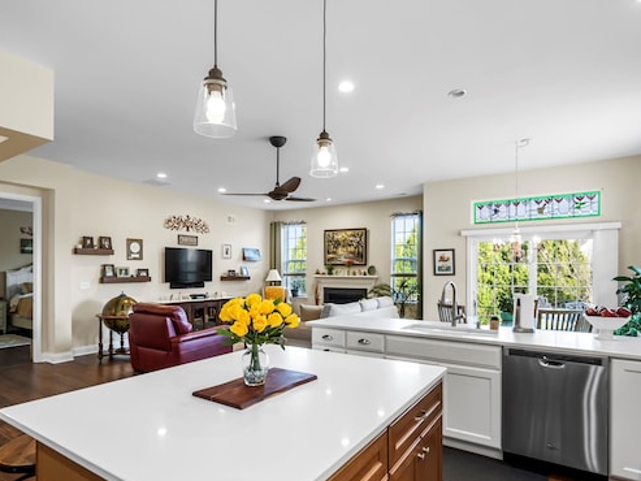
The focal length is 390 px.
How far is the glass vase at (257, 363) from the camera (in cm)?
159.7
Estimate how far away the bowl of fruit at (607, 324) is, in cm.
266.0
